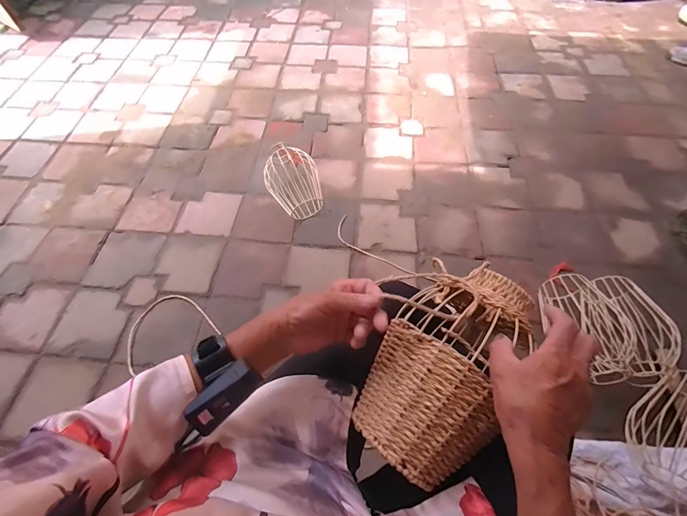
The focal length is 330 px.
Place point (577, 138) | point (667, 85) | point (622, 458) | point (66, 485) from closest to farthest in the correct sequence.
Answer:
1. point (66, 485)
2. point (622, 458)
3. point (577, 138)
4. point (667, 85)

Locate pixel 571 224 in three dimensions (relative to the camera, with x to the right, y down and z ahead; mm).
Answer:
(776, -119, 1156)

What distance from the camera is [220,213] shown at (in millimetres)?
1146

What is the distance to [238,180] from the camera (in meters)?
1.228

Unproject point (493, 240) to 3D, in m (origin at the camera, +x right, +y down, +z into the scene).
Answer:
(0.495, -0.060, 1.117)

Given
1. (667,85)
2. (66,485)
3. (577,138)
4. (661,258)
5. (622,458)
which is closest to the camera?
(66,485)

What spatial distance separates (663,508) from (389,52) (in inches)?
74.81

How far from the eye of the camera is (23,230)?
112.4 centimetres

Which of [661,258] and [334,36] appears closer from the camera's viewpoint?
[661,258]

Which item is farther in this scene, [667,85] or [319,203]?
[667,85]

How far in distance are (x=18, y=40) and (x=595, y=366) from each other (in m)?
2.940

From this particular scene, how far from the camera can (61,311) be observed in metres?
0.950

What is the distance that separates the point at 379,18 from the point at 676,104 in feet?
4.843

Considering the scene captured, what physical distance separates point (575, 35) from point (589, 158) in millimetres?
966

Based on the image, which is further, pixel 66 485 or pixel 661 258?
pixel 661 258

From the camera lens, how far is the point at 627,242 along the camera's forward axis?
3.687 ft

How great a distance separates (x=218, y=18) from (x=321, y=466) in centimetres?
231.3

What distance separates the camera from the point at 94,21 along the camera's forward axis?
183.3 cm

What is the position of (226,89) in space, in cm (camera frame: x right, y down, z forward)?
(-55.1, -79.3, 151.4)

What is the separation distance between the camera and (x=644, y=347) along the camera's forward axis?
821 millimetres

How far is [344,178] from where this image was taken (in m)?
1.241

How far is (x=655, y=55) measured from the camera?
165.4 centimetres

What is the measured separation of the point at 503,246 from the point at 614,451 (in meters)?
0.577
